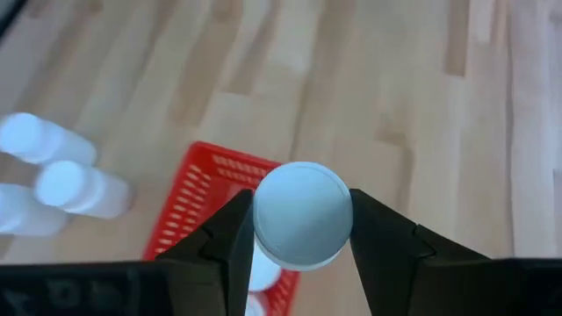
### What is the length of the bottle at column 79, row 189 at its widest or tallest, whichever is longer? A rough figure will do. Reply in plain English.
Roughly 76 mm.

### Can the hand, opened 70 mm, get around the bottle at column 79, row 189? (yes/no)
Yes.

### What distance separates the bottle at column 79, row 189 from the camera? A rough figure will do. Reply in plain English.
Looks like 213 mm.

